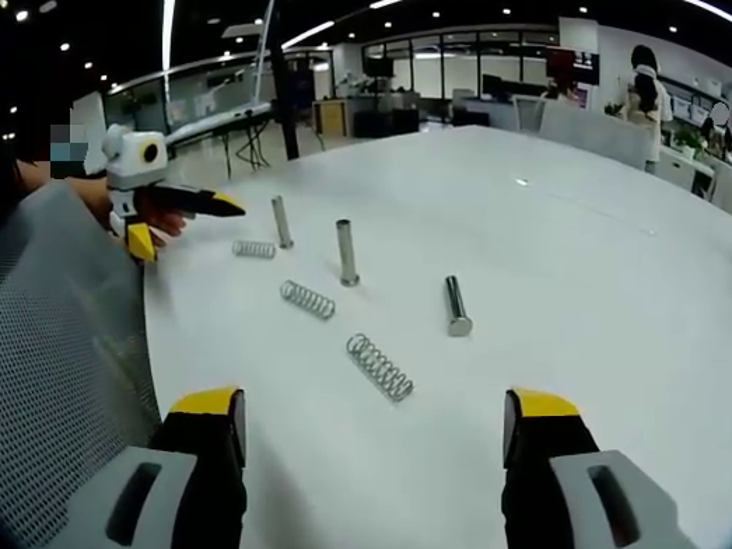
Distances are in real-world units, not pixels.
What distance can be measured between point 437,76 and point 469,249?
579.7cm

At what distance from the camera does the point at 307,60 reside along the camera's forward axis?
4.744 m

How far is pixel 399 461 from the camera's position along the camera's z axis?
0.130 m

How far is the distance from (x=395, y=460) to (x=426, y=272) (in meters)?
0.172

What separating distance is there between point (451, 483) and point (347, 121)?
5.244m

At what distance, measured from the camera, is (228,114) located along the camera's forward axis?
51.4cm

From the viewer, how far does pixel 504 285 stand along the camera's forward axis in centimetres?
24.1

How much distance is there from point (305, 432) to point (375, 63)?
5.630m

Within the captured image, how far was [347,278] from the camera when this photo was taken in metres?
0.257

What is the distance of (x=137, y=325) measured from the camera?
0.916ft

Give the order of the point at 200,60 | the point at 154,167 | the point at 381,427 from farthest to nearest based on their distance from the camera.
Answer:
1. the point at 200,60
2. the point at 154,167
3. the point at 381,427

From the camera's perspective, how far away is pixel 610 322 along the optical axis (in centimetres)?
18.4

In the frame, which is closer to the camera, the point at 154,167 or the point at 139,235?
the point at 139,235

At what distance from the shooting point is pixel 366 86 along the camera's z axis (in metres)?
4.480

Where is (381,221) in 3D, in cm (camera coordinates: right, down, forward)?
(1.9, -6.5, 36.4)

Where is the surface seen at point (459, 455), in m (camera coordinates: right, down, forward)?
(0.049, 0.095, 0.128)

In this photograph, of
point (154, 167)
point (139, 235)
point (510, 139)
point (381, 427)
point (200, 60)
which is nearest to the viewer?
point (381, 427)

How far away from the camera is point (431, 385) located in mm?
169

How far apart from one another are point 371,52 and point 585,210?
6383 mm

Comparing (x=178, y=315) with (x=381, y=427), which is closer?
(x=381, y=427)

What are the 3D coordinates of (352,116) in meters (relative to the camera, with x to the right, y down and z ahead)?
(-0.234, -2.682, 4.551)

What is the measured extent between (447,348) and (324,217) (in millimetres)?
258
